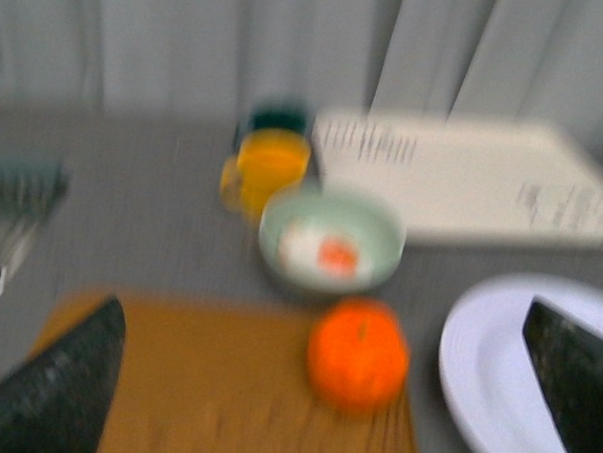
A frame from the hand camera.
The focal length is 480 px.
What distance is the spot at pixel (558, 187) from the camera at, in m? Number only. 0.68
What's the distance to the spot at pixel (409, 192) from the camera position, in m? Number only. 0.63
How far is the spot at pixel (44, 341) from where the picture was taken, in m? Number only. 0.39
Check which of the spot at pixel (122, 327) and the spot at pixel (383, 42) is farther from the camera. spot at pixel (383, 42)
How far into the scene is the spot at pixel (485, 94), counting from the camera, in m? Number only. 0.71
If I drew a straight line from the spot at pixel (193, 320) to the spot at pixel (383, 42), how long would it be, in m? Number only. 0.47
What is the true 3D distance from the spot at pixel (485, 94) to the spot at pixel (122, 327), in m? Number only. 0.71
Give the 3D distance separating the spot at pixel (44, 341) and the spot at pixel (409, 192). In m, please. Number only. 0.45
